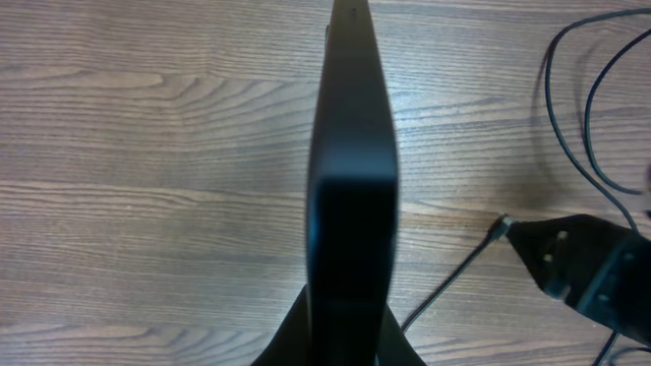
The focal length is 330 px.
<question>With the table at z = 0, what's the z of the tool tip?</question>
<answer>27.6 cm</answer>
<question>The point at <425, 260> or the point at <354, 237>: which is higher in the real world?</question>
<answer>The point at <354, 237></answer>
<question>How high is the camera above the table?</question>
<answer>36.8 cm</answer>
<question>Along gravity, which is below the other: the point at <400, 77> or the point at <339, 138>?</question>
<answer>The point at <400, 77></answer>
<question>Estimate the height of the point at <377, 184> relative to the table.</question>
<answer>32.4 cm</answer>
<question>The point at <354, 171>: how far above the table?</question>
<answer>32.3 cm</answer>
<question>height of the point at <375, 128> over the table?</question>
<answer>31.9 cm</answer>
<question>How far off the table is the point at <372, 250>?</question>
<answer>32.1 cm</answer>
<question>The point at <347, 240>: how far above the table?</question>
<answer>32.2 cm</answer>
